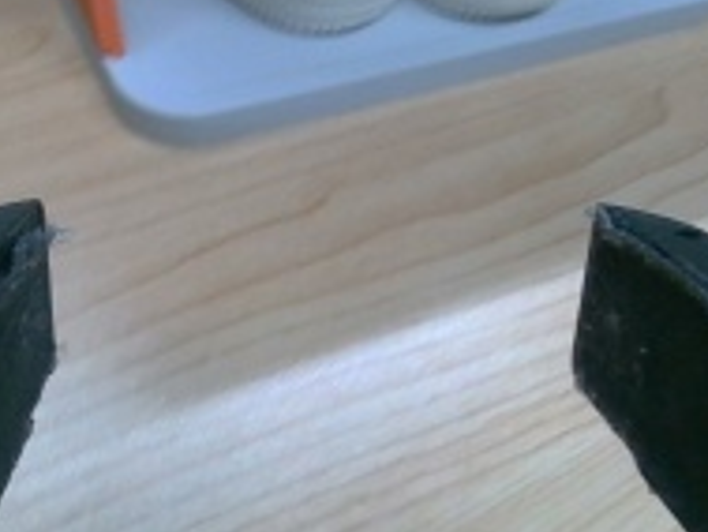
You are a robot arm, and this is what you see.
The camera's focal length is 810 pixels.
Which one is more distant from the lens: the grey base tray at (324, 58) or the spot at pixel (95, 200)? grey base tray at (324, 58)
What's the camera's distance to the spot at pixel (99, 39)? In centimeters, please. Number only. 22
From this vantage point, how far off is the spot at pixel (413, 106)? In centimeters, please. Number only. 26
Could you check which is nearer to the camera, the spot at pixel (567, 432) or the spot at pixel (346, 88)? spot at pixel (567, 432)
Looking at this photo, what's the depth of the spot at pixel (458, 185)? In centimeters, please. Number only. 24
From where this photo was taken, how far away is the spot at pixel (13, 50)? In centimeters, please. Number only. 23
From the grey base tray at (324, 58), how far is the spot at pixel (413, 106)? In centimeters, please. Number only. 3
